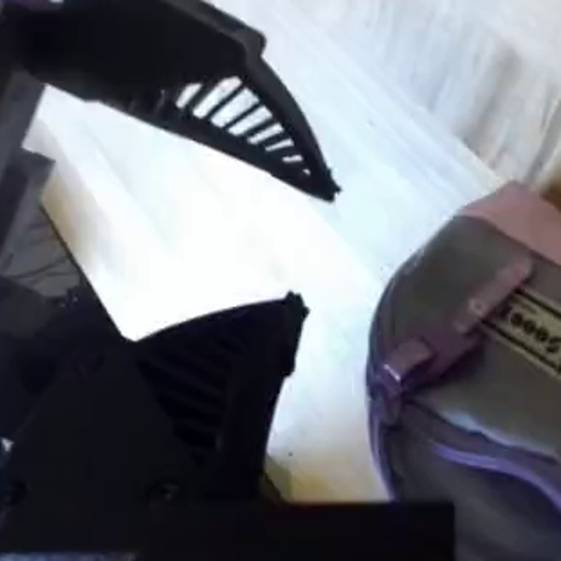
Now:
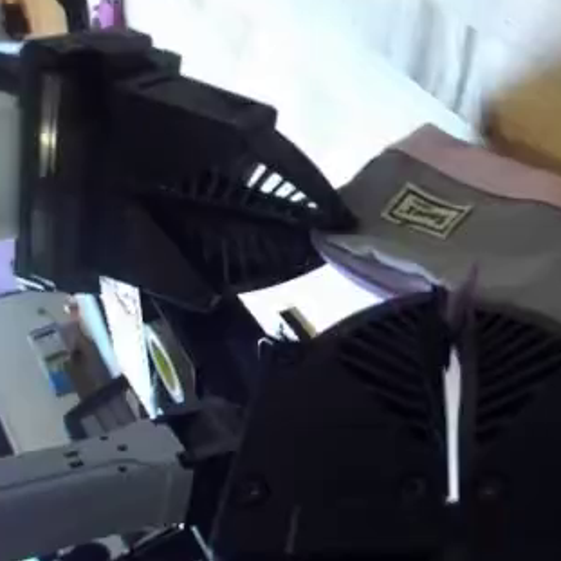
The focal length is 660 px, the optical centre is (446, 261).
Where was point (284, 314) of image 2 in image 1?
hidden
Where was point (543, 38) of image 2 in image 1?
out of view
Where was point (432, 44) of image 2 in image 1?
[504, 104]
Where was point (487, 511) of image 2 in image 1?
on the gripper
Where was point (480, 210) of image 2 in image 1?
out of view
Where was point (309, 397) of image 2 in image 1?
on the gripper
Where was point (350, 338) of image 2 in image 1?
on the gripper
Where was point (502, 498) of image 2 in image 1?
on the gripper
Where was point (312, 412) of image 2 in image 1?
on the gripper
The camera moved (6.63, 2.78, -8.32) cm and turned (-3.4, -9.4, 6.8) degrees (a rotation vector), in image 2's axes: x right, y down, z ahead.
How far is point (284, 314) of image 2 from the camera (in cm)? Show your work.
In image 1: hidden, so can't triangulate
Depth ~ 59.4 cm
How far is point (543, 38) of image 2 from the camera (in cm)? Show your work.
In image 1: out of view, so can't triangulate
Depth ~ 29.0 cm
